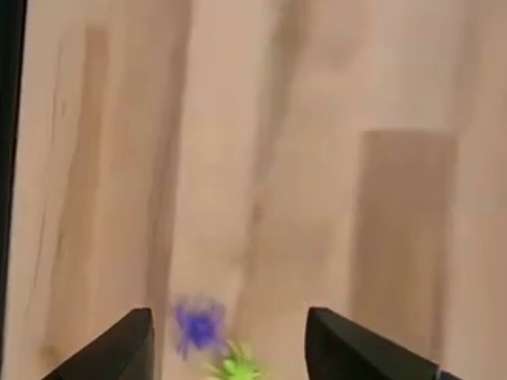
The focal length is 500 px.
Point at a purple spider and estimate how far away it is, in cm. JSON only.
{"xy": [202, 314], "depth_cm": 25.4}
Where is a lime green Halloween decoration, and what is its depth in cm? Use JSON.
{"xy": [235, 374], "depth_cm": 25.0}
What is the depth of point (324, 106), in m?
0.237
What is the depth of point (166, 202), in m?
0.257
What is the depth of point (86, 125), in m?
0.267
